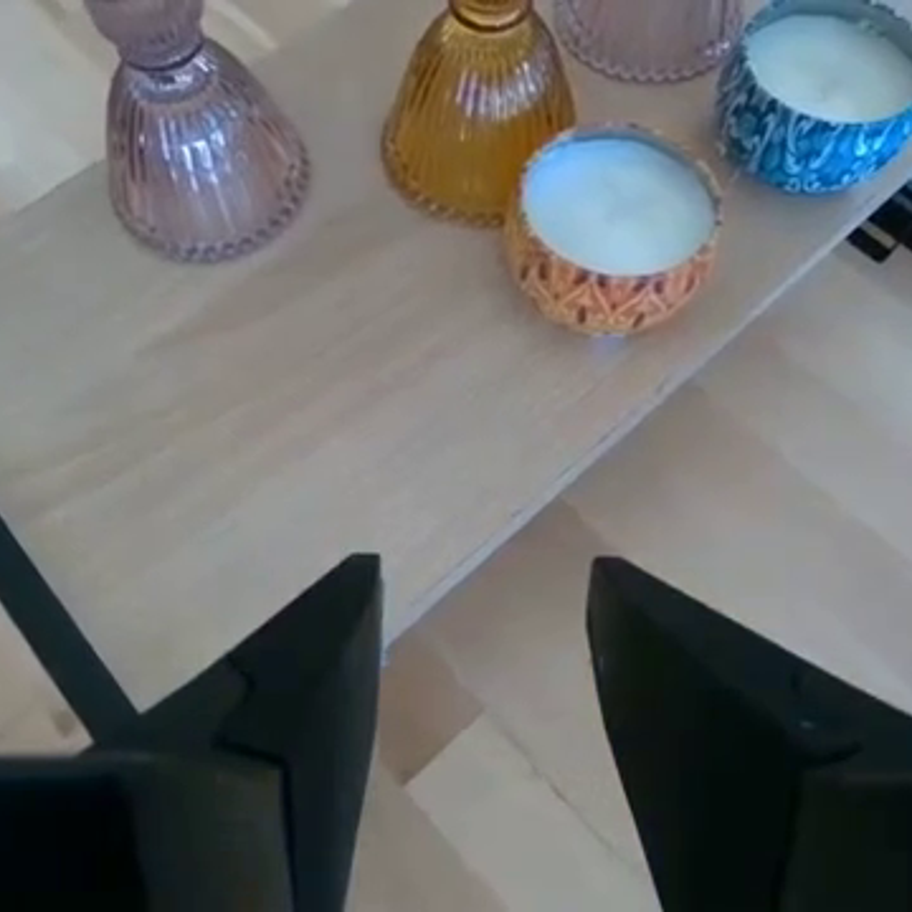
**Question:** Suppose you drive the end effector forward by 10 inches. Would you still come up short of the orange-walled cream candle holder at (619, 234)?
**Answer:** no

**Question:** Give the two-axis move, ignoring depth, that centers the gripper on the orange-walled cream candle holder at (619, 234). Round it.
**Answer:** right 2 inches, up 1 inch

